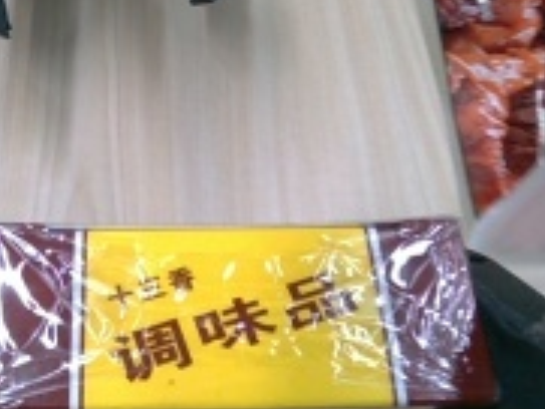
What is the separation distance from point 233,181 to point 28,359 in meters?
0.206

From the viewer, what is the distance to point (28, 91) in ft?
0.858

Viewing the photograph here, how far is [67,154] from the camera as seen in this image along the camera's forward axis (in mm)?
252

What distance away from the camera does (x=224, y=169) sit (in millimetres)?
266

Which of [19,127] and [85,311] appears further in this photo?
[19,127]

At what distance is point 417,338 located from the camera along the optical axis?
6.9cm

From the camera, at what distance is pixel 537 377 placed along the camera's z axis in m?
0.069

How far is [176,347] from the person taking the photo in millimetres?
62

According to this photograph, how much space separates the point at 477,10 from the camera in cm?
32.3

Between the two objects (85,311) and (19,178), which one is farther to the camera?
(19,178)

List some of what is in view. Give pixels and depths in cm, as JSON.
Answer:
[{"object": "seasoning box", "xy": [230, 320], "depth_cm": 6.5}]

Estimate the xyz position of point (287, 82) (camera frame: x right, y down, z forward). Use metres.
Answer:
(0.005, -0.053, 0.293)

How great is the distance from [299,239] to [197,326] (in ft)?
0.047

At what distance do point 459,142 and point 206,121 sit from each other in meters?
0.107

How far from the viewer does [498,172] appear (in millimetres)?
287

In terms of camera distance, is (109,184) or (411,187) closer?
(109,184)

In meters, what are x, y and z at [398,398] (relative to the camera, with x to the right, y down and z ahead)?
(0.012, 0.019, 0.066)
